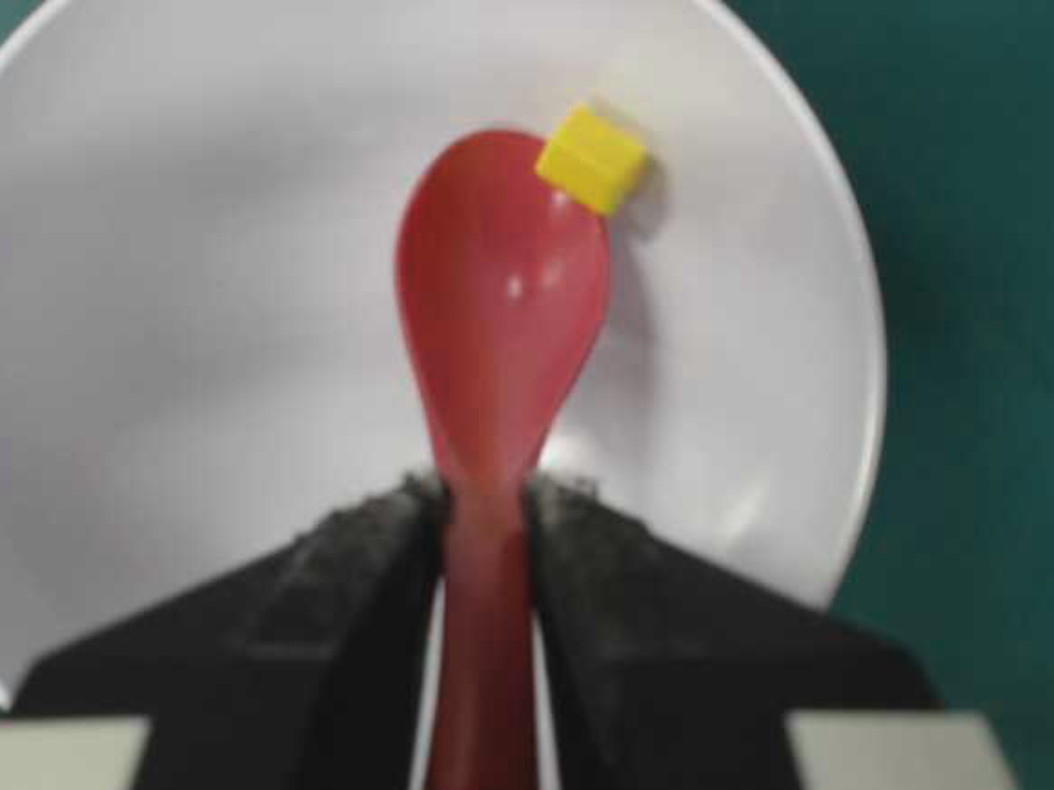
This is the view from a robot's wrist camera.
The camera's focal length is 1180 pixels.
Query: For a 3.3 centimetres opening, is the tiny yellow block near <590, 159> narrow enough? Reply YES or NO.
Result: YES
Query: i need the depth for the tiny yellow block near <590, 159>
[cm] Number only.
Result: 19.5
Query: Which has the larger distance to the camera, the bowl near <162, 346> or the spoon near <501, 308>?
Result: bowl
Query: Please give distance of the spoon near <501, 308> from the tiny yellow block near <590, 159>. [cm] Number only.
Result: 3.1
